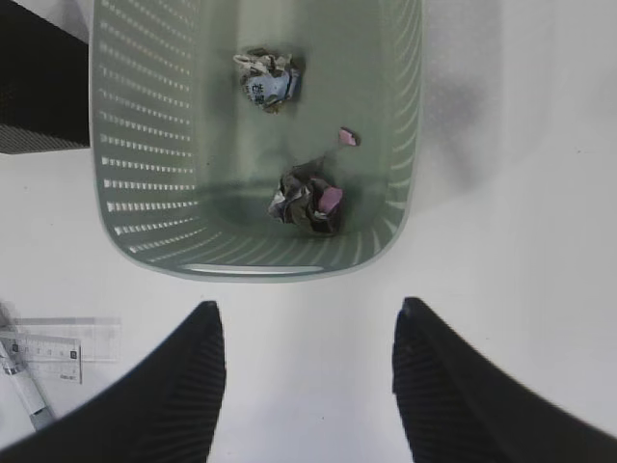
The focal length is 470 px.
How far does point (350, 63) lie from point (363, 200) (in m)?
0.09

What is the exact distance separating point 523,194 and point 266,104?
0.534ft

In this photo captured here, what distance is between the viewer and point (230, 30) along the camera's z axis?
31.2 cm

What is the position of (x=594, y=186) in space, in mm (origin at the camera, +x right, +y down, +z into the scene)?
(161, -15, 270)

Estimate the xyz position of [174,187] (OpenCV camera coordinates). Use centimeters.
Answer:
(-8.3, -1.6, 28.8)

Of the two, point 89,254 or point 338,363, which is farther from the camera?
point 89,254

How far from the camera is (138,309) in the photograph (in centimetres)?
32.2

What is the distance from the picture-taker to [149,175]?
0.27m

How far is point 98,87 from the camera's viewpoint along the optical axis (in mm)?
233

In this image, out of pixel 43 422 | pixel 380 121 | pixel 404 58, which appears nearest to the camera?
pixel 404 58

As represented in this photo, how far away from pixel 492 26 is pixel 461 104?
49mm

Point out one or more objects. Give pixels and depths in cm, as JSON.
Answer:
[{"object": "ruler", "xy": [58, 340], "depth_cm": 31.8}]

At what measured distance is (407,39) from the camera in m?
0.26

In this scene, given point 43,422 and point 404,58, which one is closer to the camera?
point 404,58

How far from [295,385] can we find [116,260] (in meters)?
0.15

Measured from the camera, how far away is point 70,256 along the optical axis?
33.3 centimetres

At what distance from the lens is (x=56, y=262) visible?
0.34 m

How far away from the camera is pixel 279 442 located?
30.1 cm
